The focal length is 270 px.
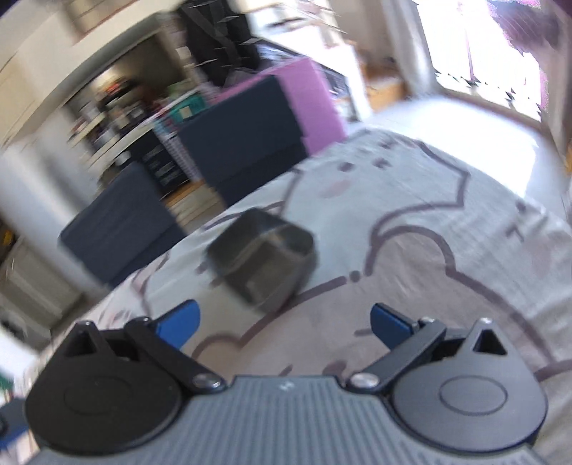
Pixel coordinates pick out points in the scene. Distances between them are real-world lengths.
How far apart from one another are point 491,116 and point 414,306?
7.054ft

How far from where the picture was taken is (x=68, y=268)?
69.53 inches

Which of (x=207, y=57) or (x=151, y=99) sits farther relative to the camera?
(x=151, y=99)

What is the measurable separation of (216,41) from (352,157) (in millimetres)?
1431

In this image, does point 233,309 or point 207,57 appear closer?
point 233,309

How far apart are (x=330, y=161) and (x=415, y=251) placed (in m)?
0.227

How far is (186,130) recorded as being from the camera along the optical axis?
0.686 metres

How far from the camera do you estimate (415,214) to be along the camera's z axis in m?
0.292

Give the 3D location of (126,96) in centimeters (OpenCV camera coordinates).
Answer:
(-110.7, -103.9, 139.7)

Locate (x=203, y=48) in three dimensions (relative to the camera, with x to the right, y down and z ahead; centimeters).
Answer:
(-49.0, -117.2, 121.1)

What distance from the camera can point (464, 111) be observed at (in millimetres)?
1570

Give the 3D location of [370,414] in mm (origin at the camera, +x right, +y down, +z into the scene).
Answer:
(18, 36, 46)

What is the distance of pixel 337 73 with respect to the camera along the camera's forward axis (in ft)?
5.440

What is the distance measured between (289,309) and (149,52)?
2202 millimetres

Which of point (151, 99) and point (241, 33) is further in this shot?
point (151, 99)

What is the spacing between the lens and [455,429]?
3.7cm

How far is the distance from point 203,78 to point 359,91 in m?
1.178

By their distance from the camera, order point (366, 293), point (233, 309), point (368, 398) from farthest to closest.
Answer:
point (233, 309) > point (366, 293) > point (368, 398)

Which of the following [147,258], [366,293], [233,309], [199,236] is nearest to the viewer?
[366,293]

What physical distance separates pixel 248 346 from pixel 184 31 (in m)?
1.708

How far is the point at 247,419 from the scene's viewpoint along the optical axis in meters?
0.046

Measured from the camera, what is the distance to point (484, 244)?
0.748ft

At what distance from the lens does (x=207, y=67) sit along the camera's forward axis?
4.267ft
